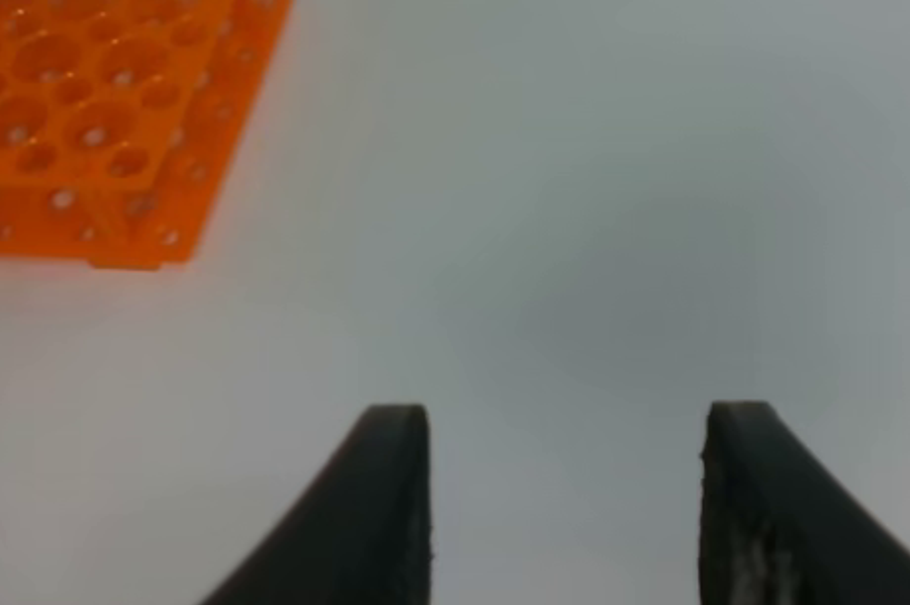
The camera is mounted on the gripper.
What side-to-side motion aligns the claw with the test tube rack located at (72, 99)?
Left by 17.4 cm.
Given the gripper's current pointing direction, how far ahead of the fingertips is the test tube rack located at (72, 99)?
Roughly 33.9 cm.
